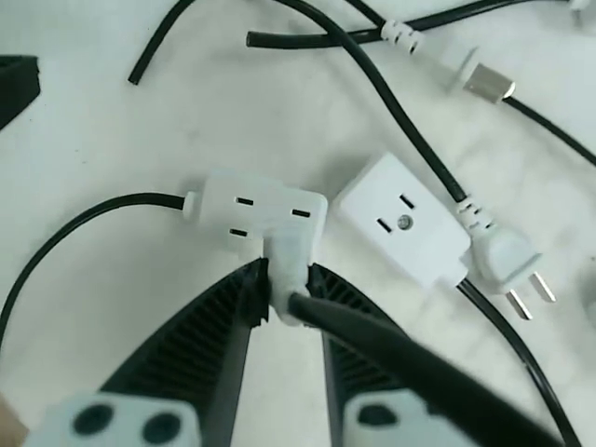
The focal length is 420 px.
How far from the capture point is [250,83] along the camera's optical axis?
173 mm

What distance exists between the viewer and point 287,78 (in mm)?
173

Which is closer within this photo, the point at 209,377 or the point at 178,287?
the point at 209,377

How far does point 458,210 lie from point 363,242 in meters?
0.040

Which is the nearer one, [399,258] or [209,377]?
[209,377]

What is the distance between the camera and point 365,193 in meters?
0.154

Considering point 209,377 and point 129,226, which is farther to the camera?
point 129,226

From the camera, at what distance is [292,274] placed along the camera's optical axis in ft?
0.425

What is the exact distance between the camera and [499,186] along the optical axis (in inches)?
6.79

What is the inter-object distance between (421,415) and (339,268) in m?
0.101

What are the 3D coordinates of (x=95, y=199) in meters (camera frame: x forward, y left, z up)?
(0.175, 0.087, 0.010)

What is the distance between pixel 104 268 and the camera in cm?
17.5

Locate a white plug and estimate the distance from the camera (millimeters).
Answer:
(287,265), 133 millimeters

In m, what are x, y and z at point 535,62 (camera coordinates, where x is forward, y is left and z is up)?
(0.171, -0.094, 0.065)

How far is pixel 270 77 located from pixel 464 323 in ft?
0.422

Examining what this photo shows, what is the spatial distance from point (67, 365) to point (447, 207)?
0.170 metres

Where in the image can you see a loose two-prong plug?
[507, 265]

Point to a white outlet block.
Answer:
(256, 209)

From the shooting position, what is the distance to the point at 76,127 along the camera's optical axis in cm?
17.5

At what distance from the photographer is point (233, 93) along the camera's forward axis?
173 millimetres
